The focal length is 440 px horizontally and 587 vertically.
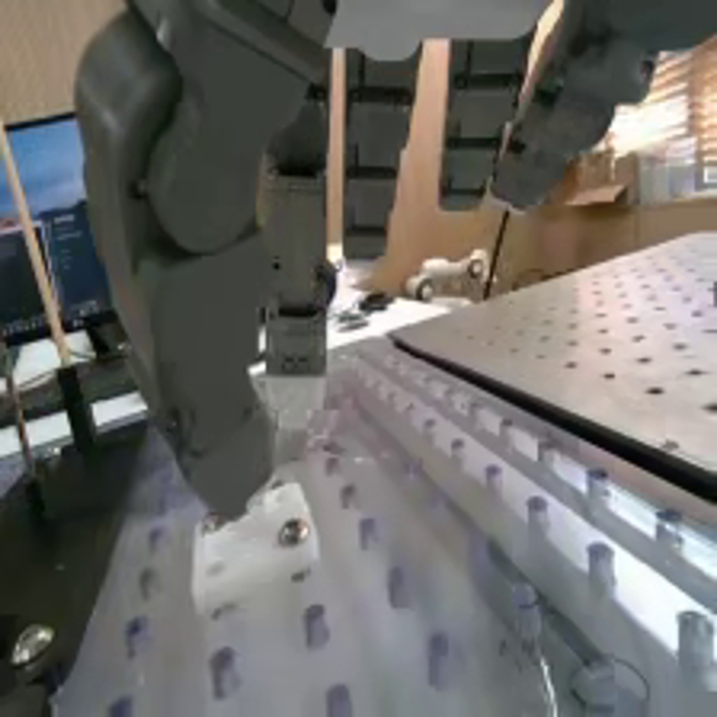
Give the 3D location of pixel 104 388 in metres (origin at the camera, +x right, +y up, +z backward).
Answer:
(-0.429, -0.040, -0.721)

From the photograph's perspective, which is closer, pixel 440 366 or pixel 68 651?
pixel 68 651

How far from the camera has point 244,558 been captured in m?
0.136

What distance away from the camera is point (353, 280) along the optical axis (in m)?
1.159

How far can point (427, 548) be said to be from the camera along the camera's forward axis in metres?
0.137

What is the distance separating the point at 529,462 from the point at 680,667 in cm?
7.8

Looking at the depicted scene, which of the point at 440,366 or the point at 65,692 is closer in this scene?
the point at 65,692

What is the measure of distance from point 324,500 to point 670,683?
11.4 centimetres

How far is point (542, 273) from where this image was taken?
334.2cm

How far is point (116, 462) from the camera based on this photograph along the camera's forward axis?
0.233 m

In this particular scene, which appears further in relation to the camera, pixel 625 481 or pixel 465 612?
pixel 625 481

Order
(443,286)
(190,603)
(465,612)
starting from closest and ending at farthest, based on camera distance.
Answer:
1. (465,612)
2. (190,603)
3. (443,286)

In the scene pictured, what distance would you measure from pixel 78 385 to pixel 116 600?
14.6 centimetres

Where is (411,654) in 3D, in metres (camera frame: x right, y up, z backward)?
(0.012, -0.054, -0.105)

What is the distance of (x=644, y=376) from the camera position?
0.209 meters

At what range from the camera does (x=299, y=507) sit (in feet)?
0.505

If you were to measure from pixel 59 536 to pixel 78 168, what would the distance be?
901 millimetres

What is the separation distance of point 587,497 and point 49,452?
295 mm

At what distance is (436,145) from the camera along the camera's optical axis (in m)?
2.848

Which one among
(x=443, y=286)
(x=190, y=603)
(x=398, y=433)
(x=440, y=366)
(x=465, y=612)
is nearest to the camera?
(x=465, y=612)

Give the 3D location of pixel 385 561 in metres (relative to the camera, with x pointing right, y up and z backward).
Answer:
(0.007, -0.048, -0.135)

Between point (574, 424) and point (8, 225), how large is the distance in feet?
3.466

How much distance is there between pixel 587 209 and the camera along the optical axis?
2.912 metres
